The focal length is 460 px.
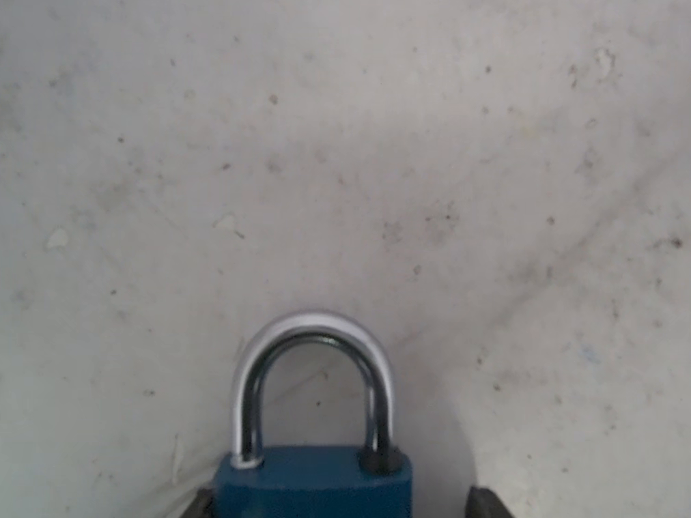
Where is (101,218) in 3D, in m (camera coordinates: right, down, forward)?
(-0.049, -0.008, 0.093)

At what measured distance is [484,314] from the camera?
0.094 m

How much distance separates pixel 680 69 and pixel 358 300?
7.6 centimetres

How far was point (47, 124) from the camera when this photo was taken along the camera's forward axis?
0.092 meters

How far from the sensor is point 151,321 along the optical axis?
9.5 cm

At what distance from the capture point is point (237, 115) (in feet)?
0.299

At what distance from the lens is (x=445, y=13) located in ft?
0.291

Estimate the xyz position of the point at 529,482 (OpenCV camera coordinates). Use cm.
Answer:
(3.9, 4.4, 9.8)

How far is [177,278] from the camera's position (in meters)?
0.094

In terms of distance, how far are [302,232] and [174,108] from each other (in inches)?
1.33

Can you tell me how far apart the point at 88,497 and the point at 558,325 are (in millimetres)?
104

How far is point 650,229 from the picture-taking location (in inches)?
3.63

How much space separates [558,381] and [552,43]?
0.064 metres

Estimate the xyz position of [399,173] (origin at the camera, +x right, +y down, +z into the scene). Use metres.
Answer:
(0.011, -0.016, 0.092)

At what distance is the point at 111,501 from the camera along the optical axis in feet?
0.324

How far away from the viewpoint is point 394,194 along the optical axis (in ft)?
0.302

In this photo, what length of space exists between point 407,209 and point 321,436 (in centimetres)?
4.7

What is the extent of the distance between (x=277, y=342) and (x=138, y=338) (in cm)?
2.9
